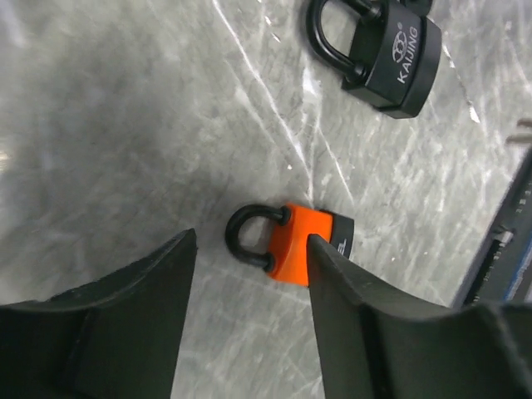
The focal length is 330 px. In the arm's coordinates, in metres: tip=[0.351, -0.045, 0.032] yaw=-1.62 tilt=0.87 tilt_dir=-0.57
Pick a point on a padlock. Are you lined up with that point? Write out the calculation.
Padlock: pixel (283, 262)
Spot straight below the gripper: (237, 232)
Error right in the picture ≈ 0.022 m
Error up in the picture ≈ -0.017 m
Picture right, in the arm's axes = (cos(yaw), sin(yaw)) = (cos(-1.62), sin(-1.62)) = (-0.049, -0.999)
Picture up, in the arm's axes = (-sin(yaw), cos(yaw)) = (0.999, -0.049)
Move = error right · picture right + error up · picture up = 0.022 · (-0.049, -0.999) + (-0.017) · (0.999, -0.049) = (-0.018, -0.021) m
New position = tip + move = (0.351, -0.045) + (-0.018, -0.021) = (0.333, -0.066) m
Distance to move = √((-0.018)² + (-0.021)²) = 0.028 m
Lined up (within 0.02 m)? 0.028 ≥ 0.02, so no
